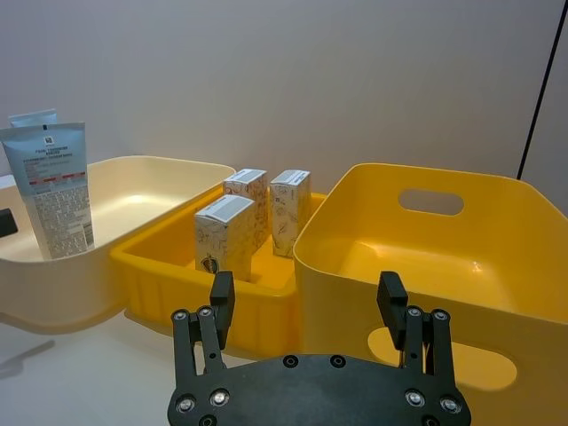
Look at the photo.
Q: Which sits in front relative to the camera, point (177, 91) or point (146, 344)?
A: Point (146, 344).
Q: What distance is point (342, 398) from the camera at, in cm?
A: Roughly 10.6 centimeters.
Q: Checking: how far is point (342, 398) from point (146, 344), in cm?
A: Roughly 25.7 centimeters.
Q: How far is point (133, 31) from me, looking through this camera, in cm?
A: Roughly 55.5 centimeters.
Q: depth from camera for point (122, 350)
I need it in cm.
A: Roughly 30.4 centimeters.
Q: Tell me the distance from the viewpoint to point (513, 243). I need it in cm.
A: Roughly 39.3 centimeters.
